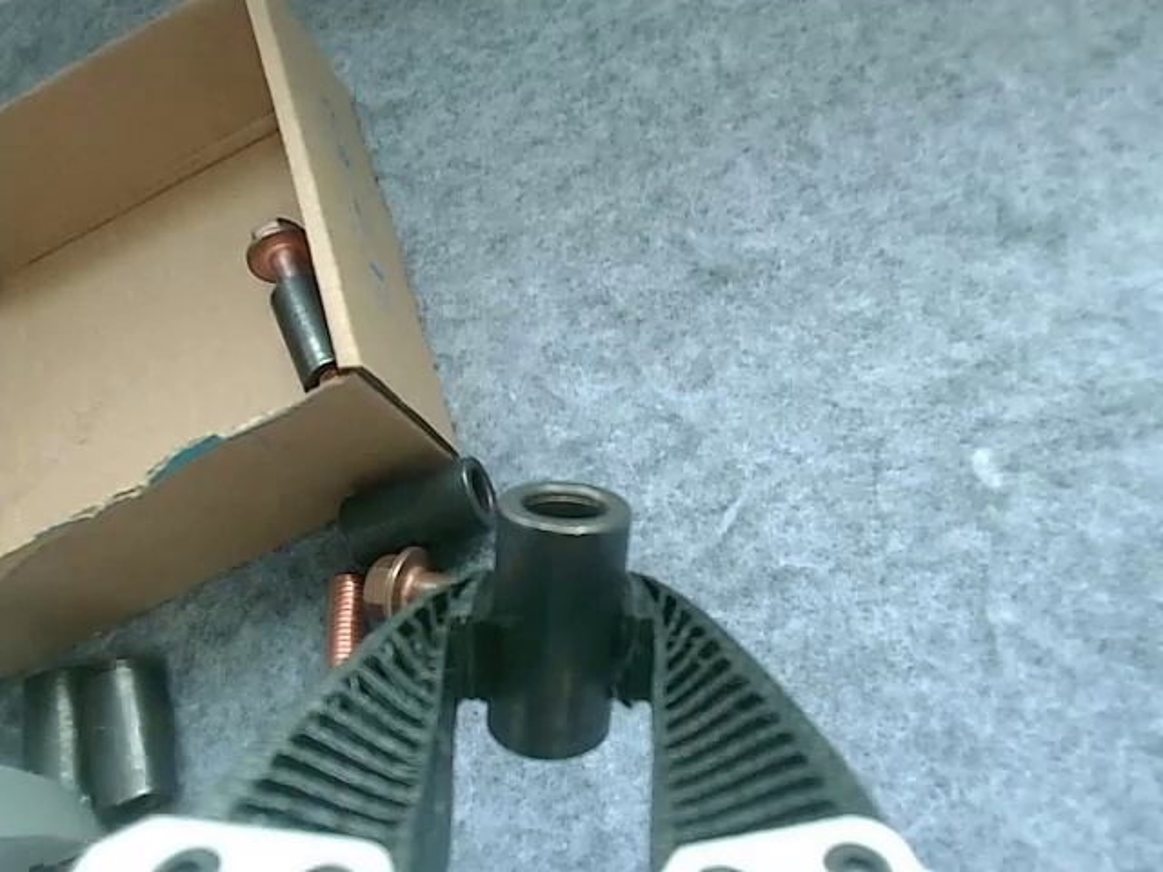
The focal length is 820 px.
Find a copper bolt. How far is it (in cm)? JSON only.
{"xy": [402, 576], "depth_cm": 18.7}
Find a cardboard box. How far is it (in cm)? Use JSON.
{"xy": [151, 395], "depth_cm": 25.0}
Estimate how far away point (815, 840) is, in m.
0.07
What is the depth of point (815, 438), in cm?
18.6
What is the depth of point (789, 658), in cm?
16.9
